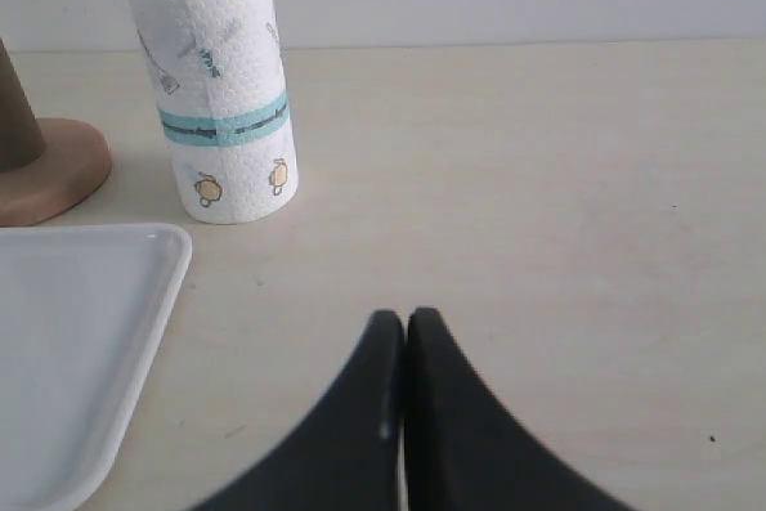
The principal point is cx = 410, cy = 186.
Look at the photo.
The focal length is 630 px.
Estimate the camera-relative 3D coordinates of the brown tube. Units: cm. Axes: x forward, y right, z up. -> (45.7, -27.7, 3.4)
